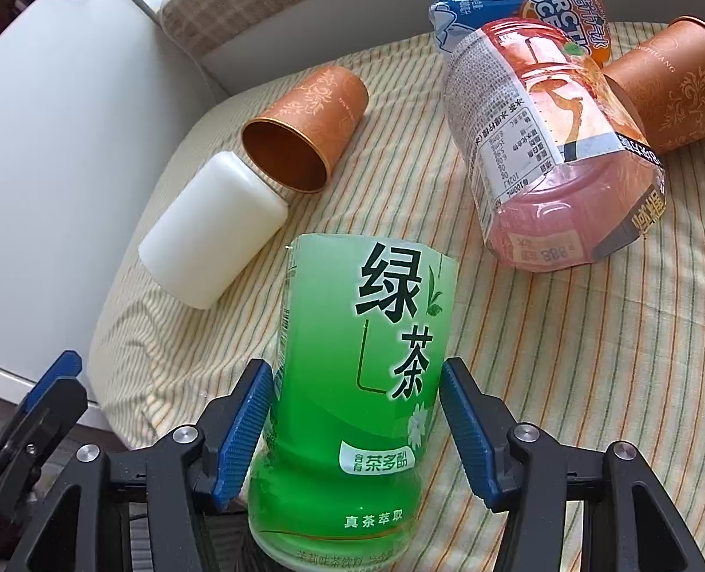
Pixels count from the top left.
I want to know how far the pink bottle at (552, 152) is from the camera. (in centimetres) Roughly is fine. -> 8 centimetres.
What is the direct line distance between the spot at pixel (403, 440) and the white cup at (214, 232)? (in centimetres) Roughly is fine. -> 17 centimetres.
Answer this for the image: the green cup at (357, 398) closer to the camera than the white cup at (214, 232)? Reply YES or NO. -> YES.
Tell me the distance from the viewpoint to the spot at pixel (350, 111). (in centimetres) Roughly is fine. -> 22 centimetres.
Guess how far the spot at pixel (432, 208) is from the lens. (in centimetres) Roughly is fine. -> 19 centimetres.
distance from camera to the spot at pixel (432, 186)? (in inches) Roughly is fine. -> 8 inches.
